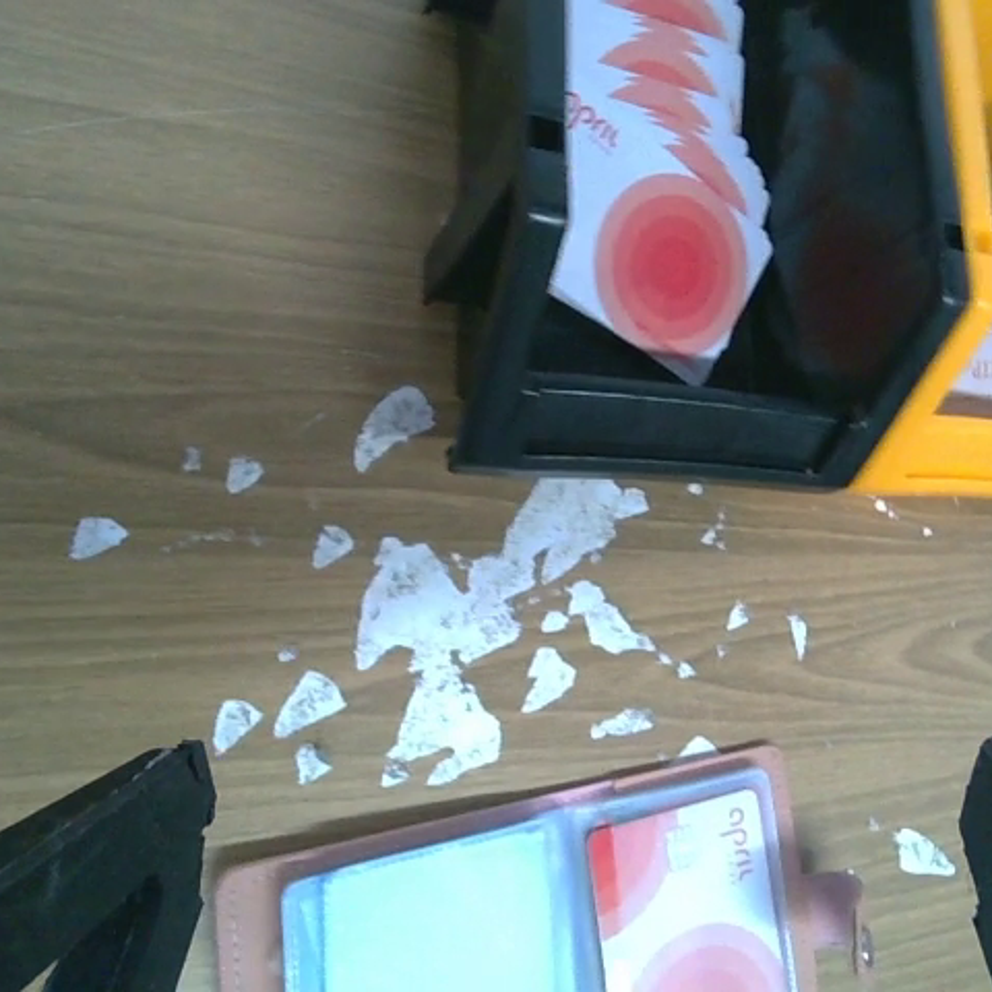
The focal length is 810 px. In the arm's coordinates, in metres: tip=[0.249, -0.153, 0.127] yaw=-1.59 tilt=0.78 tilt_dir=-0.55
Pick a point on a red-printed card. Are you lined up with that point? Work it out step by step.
Red-printed card: at (687, 908)
Going straight down, the gripper lands at: (369, 733)
Offset right in the image ~ 0.085 m
Offset up in the image ~ -0.048 m
Image right, in the arm's axes = (cos(yaw), sin(yaw)) = (cos(-1.59), sin(-1.59)) = (-0.019, -1.000)
Image up, in the arm's axes = (-sin(yaw), cos(yaw)) = (1.000, -0.019)
Move = offset right * image right + offset up * image up = 0.085 * (-0.019, -1.000) + (-0.048) * (1.000, -0.019) = (-0.050, -0.084) m
Goal = tip + move = (0.249, -0.153) + (-0.050, -0.084) = (0.199, -0.237) m
Distance to move = sqrt((-0.050)**2 + (-0.084)**2) = 0.098 m
Lined up (within 0.02 m)? 0.098 >= 0.02, so no
